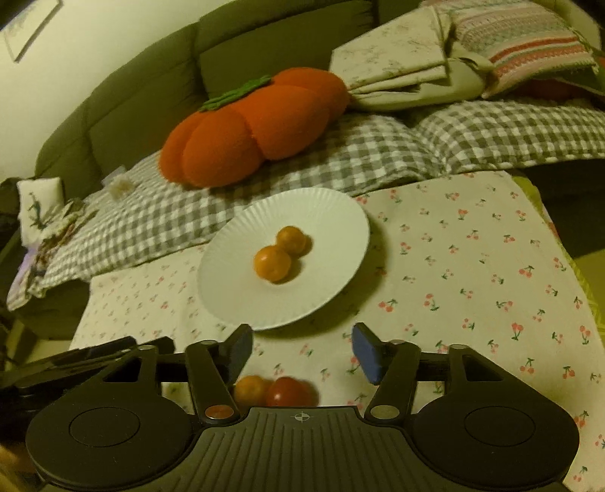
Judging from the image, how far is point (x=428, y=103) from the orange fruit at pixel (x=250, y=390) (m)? ~0.524 metres
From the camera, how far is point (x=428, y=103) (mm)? ~419 millimetres
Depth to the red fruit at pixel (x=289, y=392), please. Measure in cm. ~21.5 centimetres
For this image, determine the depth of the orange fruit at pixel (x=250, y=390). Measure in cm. ~22.8 centimetres
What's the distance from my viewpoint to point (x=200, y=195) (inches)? ~17.5 inches
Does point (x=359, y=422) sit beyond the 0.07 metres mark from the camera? no
